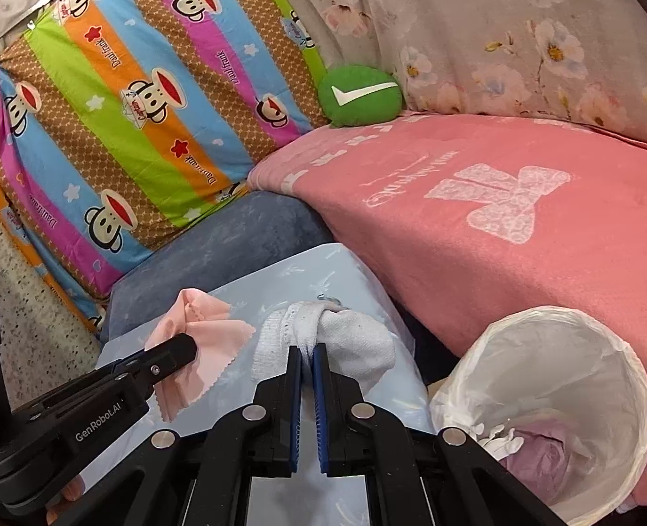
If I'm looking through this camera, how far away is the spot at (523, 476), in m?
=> 0.244m
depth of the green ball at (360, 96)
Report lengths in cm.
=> 106.1cm
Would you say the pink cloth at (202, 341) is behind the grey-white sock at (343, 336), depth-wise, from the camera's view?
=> Yes
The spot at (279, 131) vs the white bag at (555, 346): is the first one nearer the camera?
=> No
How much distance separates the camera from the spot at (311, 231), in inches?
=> 33.3in
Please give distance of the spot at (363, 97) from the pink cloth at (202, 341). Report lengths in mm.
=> 1175mm
